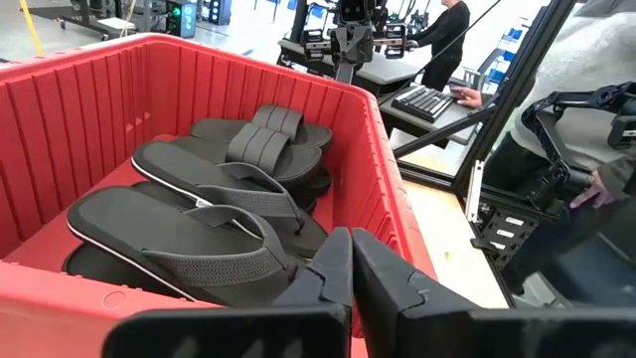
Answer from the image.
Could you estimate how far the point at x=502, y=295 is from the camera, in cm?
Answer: Roughly 54.7cm from the viewpoint.
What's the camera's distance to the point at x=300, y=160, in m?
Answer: 0.514m or so.
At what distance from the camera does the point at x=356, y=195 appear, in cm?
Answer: Looks like 44.0cm.
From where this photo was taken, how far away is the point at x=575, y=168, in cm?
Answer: Close to 78.1cm.
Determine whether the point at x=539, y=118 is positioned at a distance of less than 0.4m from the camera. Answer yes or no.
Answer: No.
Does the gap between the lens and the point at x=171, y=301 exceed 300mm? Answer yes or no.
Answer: No.
